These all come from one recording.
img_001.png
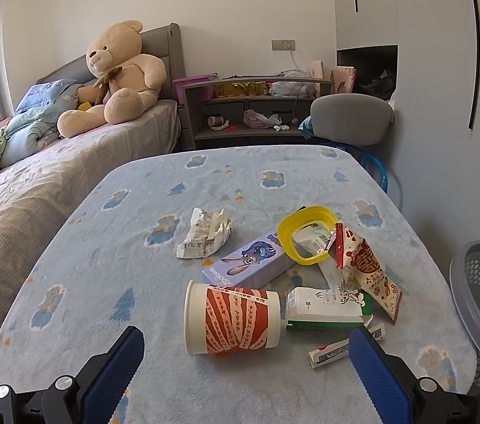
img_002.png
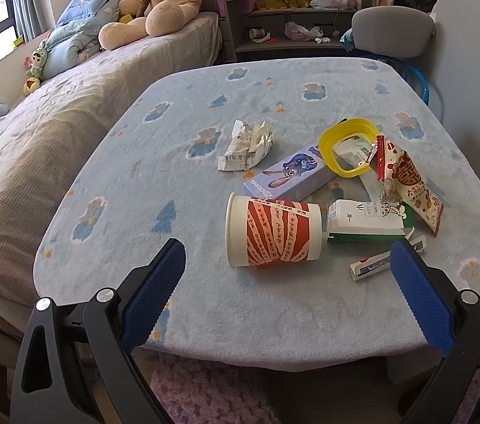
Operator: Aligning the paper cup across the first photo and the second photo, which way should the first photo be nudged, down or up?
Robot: Up.
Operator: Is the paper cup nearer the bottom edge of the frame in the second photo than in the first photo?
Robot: No.
